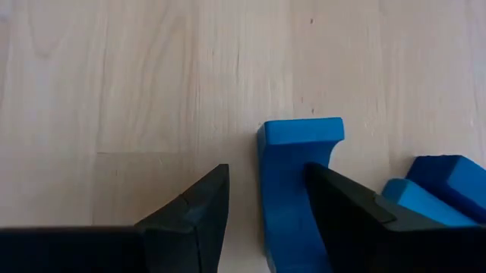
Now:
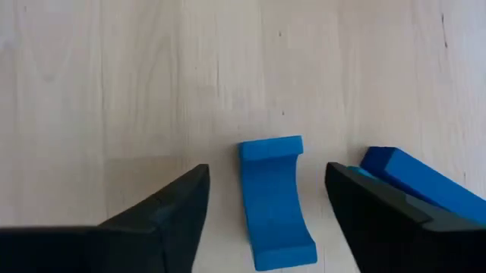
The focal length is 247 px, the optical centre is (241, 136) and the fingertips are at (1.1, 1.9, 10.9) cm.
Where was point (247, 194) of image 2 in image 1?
[266, 192]
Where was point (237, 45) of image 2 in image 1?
[262, 29]
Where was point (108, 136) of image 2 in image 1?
[103, 127]
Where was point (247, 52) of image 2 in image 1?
[273, 38]
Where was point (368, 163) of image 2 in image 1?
[417, 175]
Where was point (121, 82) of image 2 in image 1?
[124, 64]
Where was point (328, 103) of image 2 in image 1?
[366, 102]
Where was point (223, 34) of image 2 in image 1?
[246, 16]
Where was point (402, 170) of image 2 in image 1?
[468, 183]
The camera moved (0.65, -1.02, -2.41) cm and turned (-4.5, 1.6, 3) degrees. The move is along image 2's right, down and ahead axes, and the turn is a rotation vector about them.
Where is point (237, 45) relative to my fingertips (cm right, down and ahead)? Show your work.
Same point in image 1: (262, 29)
Lens distortion: small
Without the rotation = (262, 29) rotated by (4.5, -1.6, -3) degrees = (249, 4)
Parallax in y = 4 - 45 = -41 px
Pixels from centre = 4 - 136 = -132 px
Depth = (focal length · move down - pixels from centre · move ahead) / parallax = (247 · (-1.02) - (-132) · (-2.41)) / (-41) = (-251.94 - 318.12) / (-41) = -570.06 / (-41) = 13.9 cm
Right of the camera = (x - centre x) · depth / focal length = (237 - 241) · 13.9 / 247 = -0.2 cm
Down from the camera = (y - centre y) · depth / focal length = (45 - 136) · 13.9 / 247 = -5.1 cm
Offset = (right, down, depth) - fingertips = (-0.2, -5.1, 13.9) - (1.1, 1.9, 10.9) = (-1.3, -7.0, 3.0) cm
Between the fingers? no
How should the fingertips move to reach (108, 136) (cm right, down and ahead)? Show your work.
Same point in image 1: (103, 127)
Lens distortion: small
Without the rotation = (103, 127) rotated by (4.5, -1.6, -3) degrees = (92, 115)
Parallax in y = 115 - 136 = -21 px
Pixels from centre = 115 - 136 = -21 px
Depth = (focal length · move down - pixels from centre · move ahead) / parallax = (247 · (-1.02) - (-21) · (-2.41)) / (-21) = (-251.94 - 50.61) / (-21) = -302.55 / (-21) = 14.4 cm
Right of the camera = (x - centre x) · depth / focal length = (108 - 241) · 14.4 / 247 = -7.8 cm
Down from the camera = (y - centre y) · depth / focal length = (136 - 136) · 14.4 / 247 = 0.0 cm
Offset = (right, down, depth) - fingertips = (-7.8, 0.0, 14.4) - (1.1, 1.9, 10.9) = (-8.9, -1.9, 3.5) cm
Between the fingers? no
